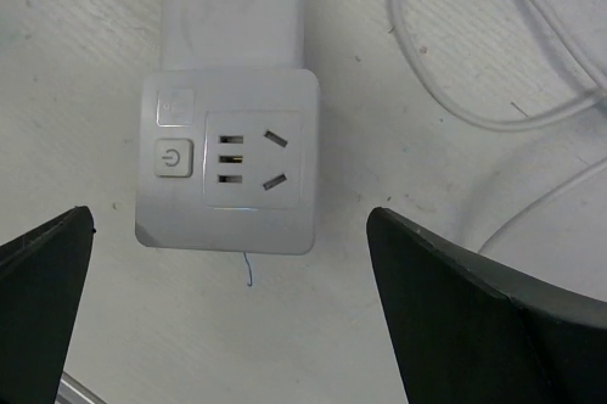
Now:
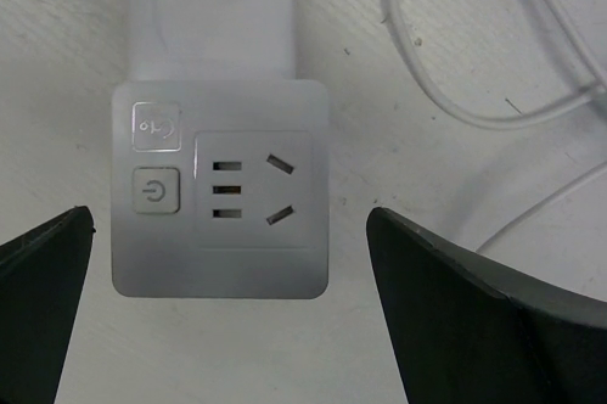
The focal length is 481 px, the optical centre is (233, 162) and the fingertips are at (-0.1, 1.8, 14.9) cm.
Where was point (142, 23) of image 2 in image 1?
[173, 29]
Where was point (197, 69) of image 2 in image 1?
[216, 66]
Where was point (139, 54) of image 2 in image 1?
[169, 54]
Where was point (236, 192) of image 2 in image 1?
[238, 161]
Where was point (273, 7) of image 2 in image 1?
[279, 15]
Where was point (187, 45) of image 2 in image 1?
[208, 46]
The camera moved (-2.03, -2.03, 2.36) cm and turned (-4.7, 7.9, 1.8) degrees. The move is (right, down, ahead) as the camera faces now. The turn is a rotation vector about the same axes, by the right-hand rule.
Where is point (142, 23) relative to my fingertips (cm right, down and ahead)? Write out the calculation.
Same point in image 1: (173, 29)
Lens distortion: small
Corrected for the turn = (173, 29) rotated by (4.7, -7.9, -1.8) degrees = (96, -16)
Shift in x = 96 - 142 = -46 px
Pixels from centre = 96 - 233 = -137 px
Depth = (focal length * move right - pixels from centre * move ahead) / shift = (481 * (-2.03) - (-137) * 2.36) / (-46) = (-976.43 - (-323.32)) / (-46) = -653.11 / (-46) = 14.2 cm
Right of the camera = (x - centre x) * depth / focal length = (142 - 233) * 14.2 / 481 = -2.7 cm
Down from the camera = (y - centre y) * depth / focal length = (23 - 162) * 14.2 / 481 = -4.1 cm
Offset = (right, down, depth) - fingertips = (-2.7, -4.1, 14.2) - (-0.1, 1.8, 14.9) = (-2.6, -5.9, -0.7) cm
Between the fingers? no
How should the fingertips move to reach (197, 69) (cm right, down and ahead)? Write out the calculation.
Same point in image 1: (216, 66)
Lens distortion: small
Corrected for the turn = (216, 66) rotated by (4.7, -7.9, -1.8) degrees = (144, 24)
Shift in x = 144 - 197 = -53 px
Pixels from centre = 144 - 233 = -89 px
Depth = (focal length * move right - pixels from centre * move ahead) / shift = (481 * (-2.03) - (-89) * 2.36) / (-53) = (-976.43 - (-210.04)) / (-53) = -766.39 / (-53) = 14.5 cm
Right of the camera = (x - centre x) * depth / focal length = (197 - 233) * 14.5 / 481 = -1.1 cm
Down from the camera = (y - centre y) * depth / focal length = (69 - 162) * 14.5 / 481 = -2.8 cm
Offset = (right, down, depth) - fingertips = (-1.1, -2.8, 14.5) - (-0.1, 1.8, 14.9) = (-1.0, -4.6, -0.4) cm
Between the fingers? no
